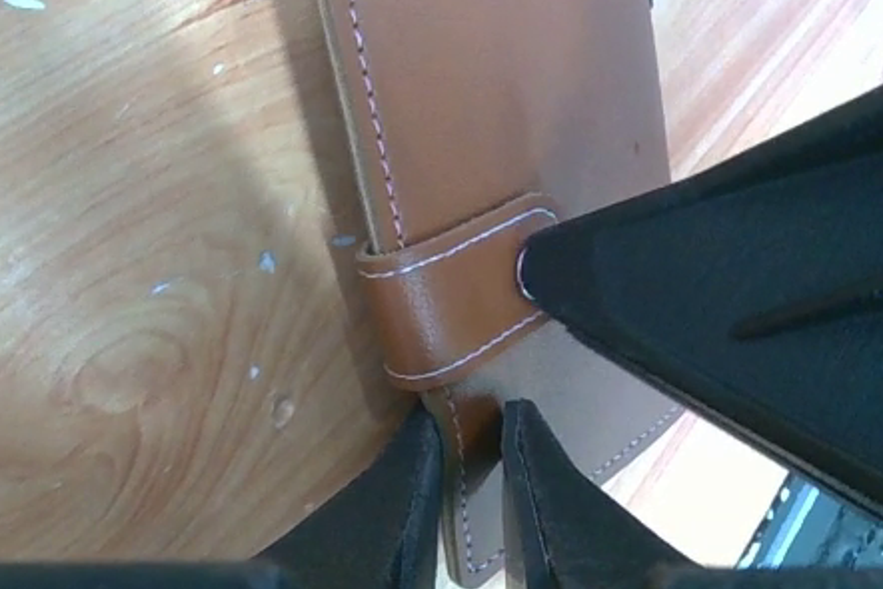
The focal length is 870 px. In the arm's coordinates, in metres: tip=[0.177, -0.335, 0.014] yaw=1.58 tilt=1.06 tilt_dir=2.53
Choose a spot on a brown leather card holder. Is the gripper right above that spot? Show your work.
Brown leather card holder: at (488, 28)
Going straight down, the gripper lands at: (478, 413)
Error right in the image: about -0.008 m
Error up in the image: about 0.062 m
Image right, in the arm's axes = (cos(yaw), sin(yaw)) = (cos(1.58), sin(1.58)) = (-0.009, 1.000)
Image up, in the arm's axes = (-sin(yaw), cos(yaw)) = (-1.000, -0.009)
Move = error right * image right + error up * image up = -0.008 * (-0.009, 1.000) + 0.062 * (-1.000, -0.009) = (-0.062, -0.009) m
New position = tip + move = (0.177, -0.335) + (-0.062, -0.009) = (0.115, -0.344) m
Length of the move = sqrt((-0.062)^2 + (-0.009)^2) = 0.063 m
Lined up (within 0.02 m)? 0.063 >= 0.02, so no
